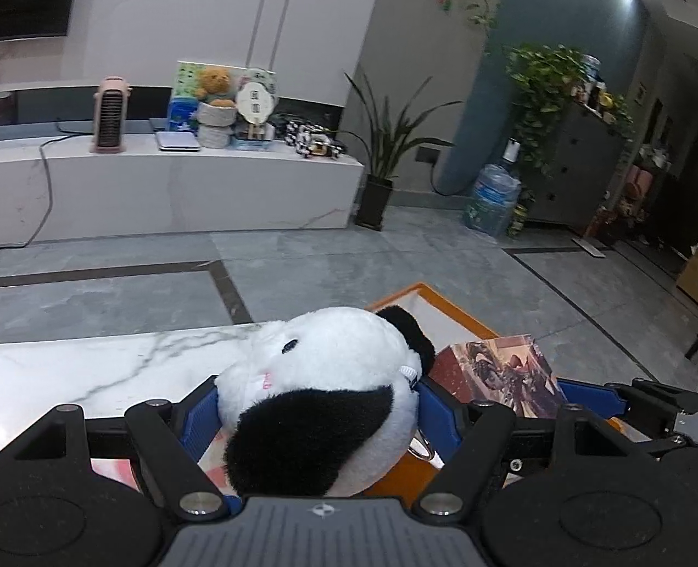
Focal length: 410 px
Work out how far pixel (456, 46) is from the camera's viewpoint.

182.4 centimeters

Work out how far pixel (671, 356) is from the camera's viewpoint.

178.8 centimeters

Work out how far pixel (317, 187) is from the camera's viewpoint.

161.9 centimeters

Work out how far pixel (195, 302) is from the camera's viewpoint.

113.3 centimeters

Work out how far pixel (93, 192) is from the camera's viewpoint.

113.8 centimeters

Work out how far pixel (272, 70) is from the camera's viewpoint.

147.7 centimeters

